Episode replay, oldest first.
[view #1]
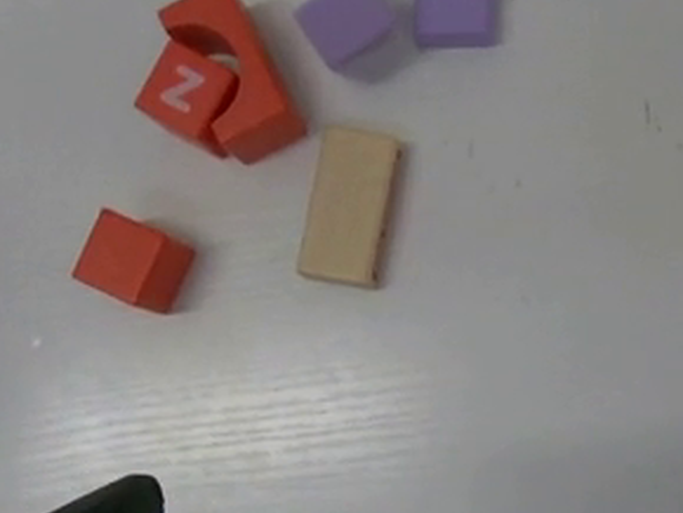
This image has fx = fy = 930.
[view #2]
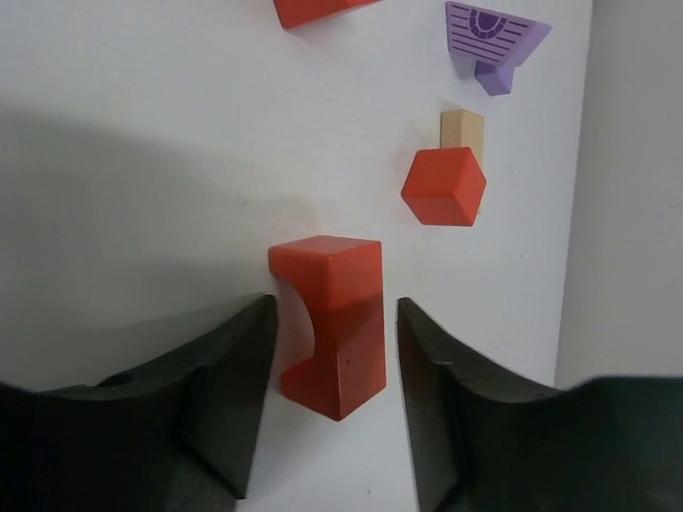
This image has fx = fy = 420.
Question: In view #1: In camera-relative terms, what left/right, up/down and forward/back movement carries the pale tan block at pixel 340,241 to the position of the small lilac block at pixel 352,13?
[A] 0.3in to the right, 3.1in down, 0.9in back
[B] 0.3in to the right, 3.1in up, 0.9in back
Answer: B

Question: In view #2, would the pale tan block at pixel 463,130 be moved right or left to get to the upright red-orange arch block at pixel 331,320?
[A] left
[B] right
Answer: A

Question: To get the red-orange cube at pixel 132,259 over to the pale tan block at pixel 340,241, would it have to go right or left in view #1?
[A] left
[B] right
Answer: B

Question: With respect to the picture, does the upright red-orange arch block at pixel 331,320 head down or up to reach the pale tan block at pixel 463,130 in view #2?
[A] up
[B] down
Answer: A

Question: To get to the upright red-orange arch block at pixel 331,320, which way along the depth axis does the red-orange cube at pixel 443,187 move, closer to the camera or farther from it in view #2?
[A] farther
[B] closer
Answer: B

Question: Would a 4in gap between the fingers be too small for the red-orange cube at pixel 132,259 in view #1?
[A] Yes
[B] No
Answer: B

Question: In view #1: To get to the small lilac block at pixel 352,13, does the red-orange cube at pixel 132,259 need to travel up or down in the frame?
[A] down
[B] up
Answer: B

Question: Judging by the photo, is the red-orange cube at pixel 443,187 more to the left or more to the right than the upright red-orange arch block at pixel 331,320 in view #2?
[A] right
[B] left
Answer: A

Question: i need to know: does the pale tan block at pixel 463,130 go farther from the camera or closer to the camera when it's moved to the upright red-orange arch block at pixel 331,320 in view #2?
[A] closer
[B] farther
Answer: A

